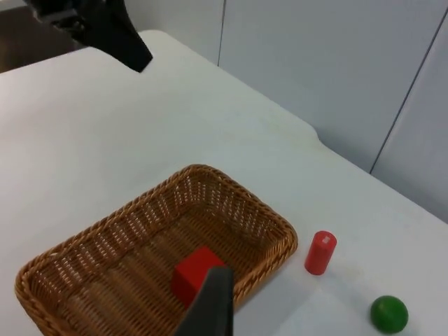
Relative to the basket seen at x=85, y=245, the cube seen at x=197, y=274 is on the right in the image.
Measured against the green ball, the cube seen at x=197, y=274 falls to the left in the image.
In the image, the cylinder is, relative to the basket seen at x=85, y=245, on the right.
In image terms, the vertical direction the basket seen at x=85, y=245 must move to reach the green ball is down.
